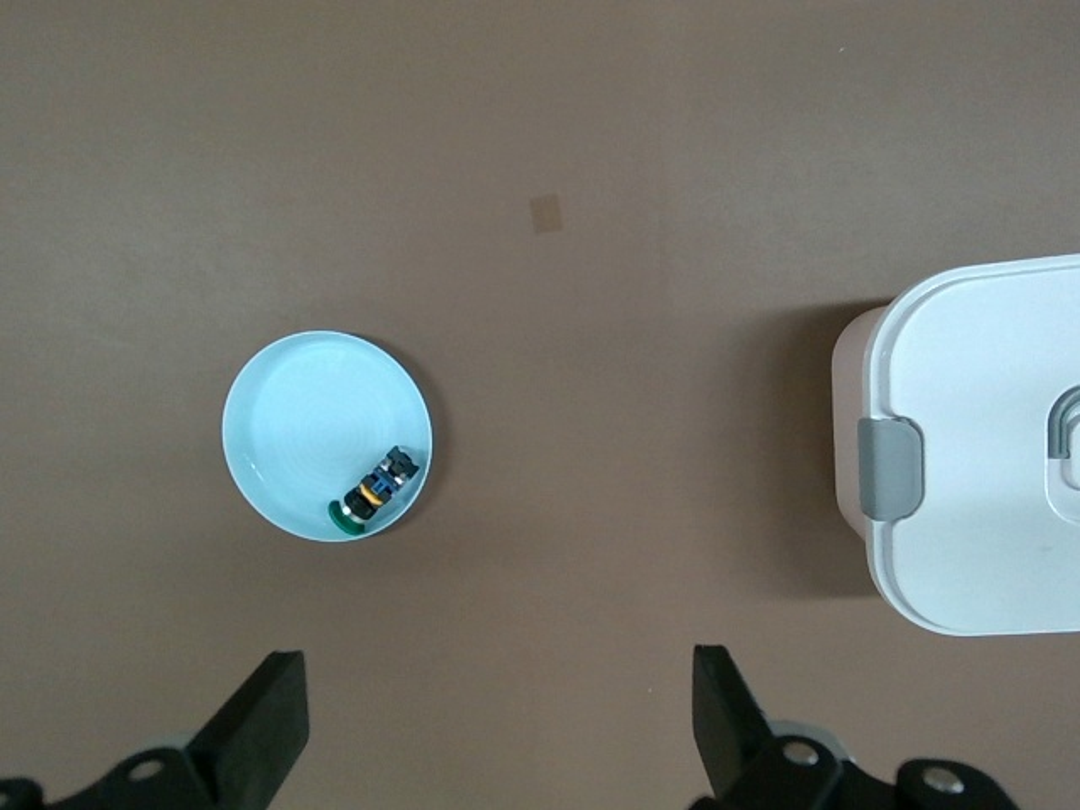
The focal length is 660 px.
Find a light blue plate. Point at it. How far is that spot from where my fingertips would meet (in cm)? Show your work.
Where the fingertips would meet: at (504, 659), depth ≈ 16.4 cm
Light blue plate: at (321, 404), depth ≈ 57.2 cm
Ahead = object depth − fingertip depth = 57.2 − 16.4 = 40.8 cm
Right of the fingertips ≈ -18.5 cm
Down from the fingertips ≈ -6.9 cm
Straight-line distance = √(ahead² + right² + down²) = √(40.8² + (-18.5)² + (-6.9)²) = 45.3 cm
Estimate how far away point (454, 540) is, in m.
0.586
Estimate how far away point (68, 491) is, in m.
0.600
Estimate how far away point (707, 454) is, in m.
0.562
